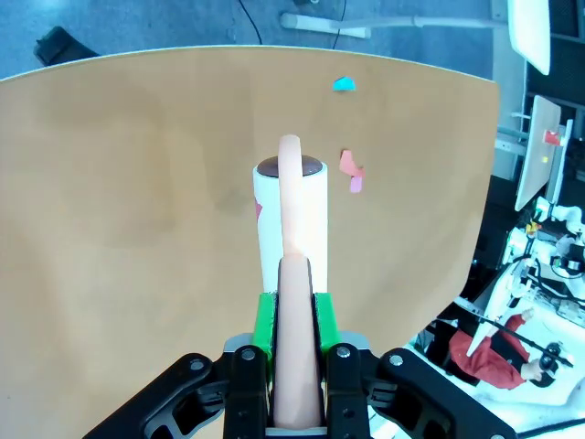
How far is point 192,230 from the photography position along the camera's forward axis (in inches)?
10.92

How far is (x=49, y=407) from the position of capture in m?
0.224

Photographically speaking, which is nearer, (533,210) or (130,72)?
(130,72)

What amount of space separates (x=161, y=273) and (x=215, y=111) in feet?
0.475

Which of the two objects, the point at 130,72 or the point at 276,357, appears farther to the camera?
the point at 130,72

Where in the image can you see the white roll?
(313,230)

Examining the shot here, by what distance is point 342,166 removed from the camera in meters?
0.371

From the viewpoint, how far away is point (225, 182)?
28.3 cm

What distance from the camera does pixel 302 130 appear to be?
0.316 meters

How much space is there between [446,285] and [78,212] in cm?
80.5

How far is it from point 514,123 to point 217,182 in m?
4.301

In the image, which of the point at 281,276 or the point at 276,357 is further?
the point at 281,276

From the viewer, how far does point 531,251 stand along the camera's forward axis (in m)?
1.461

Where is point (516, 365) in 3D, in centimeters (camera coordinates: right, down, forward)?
(169.0, 105.6, 192.5)

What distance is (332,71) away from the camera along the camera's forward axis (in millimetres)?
314

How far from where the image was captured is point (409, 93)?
16.11 inches

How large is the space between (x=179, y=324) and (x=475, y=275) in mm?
2190

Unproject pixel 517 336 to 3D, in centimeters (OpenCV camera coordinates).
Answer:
(128.3, 63.2, 150.2)
